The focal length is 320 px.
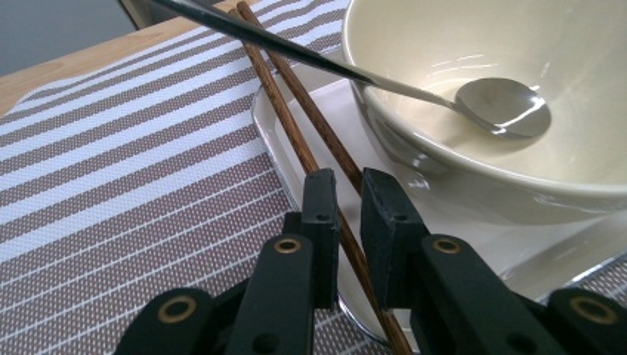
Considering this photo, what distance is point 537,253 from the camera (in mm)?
128

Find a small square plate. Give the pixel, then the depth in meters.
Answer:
[333,111], 0.179 meters

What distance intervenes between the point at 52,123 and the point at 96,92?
0.106ft

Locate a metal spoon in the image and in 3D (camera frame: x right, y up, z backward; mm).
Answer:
[502,107], at (87, 33, -148)

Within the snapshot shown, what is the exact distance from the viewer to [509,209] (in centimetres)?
9.7

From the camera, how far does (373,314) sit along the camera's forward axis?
12.0 cm

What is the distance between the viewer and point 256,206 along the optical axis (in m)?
0.15

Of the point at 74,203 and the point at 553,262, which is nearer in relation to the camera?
the point at 553,262

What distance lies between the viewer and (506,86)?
0.15 metres

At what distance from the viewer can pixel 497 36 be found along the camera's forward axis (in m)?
0.15

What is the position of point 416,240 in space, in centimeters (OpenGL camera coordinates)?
(2.3, -1.4, -7.1)

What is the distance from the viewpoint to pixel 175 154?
177mm

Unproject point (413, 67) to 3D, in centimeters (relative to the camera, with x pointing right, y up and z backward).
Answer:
(4.6, 5.1, -14.7)

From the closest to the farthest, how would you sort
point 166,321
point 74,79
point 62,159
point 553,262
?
1. point 166,321
2. point 553,262
3. point 62,159
4. point 74,79

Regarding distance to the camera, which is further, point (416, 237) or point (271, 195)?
point (271, 195)

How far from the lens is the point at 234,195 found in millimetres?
159

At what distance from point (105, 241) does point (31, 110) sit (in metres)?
0.13

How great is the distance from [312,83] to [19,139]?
0.18 metres

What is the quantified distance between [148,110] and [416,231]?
18.5 cm
